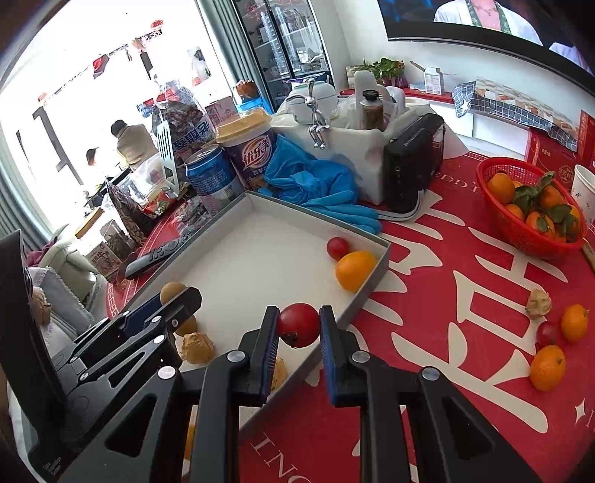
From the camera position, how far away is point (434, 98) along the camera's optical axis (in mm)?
1041

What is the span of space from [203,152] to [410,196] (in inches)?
10.65

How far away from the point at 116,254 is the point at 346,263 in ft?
1.87

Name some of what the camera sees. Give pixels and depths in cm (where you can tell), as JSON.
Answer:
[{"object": "small glossy red tomato-like fruit", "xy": [298, 324], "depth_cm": 10.5}, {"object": "red printed worktop", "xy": [465, 390]}]

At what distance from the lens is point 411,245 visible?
22.1 cm

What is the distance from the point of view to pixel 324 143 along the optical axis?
0.24 m

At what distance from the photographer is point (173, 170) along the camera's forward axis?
314 millimetres

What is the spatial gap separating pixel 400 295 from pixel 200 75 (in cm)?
386.3

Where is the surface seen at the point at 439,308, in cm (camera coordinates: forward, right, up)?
(16.8, 12.1, -4.7)

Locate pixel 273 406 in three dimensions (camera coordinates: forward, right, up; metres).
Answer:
(0.139, -0.019, -0.111)

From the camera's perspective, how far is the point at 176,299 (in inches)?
5.52

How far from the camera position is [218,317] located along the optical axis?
0.721 ft

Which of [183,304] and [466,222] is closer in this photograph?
[183,304]

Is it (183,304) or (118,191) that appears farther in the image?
(118,191)

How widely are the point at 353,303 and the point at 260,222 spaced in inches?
7.35

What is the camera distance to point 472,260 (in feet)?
0.61

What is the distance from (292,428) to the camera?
0.14 m

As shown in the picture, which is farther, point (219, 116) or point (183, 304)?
point (219, 116)
